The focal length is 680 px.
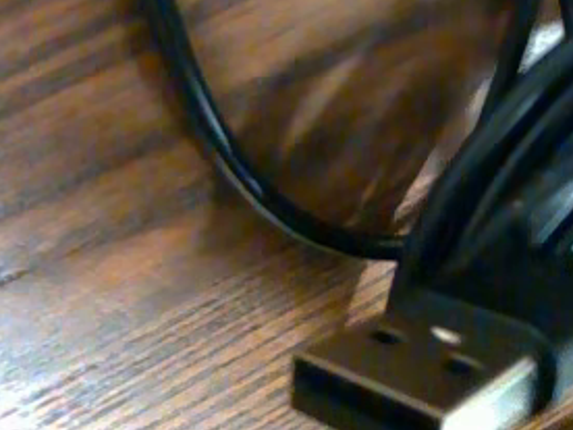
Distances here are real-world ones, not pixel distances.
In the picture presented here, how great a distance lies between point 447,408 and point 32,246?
52mm

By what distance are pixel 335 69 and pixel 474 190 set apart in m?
0.025

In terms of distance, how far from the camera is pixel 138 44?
79 millimetres

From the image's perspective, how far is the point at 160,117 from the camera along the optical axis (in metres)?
0.083

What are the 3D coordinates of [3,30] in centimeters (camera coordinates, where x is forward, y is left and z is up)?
(7.6, 2.9, 1.9)

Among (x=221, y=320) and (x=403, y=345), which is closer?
(x=403, y=345)

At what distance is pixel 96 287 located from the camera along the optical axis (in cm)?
8.9

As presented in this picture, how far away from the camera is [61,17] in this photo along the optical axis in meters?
0.077

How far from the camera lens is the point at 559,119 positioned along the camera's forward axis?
0.277 ft

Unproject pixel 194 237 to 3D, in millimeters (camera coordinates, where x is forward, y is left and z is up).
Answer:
(89, 11, -3)

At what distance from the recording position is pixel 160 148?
84mm

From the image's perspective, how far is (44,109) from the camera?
0.262ft

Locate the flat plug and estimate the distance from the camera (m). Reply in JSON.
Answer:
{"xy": [428, 383], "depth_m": 0.067}

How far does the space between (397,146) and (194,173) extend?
0.027m

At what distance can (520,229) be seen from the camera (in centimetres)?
8.8

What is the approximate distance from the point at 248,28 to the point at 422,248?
0.036 m
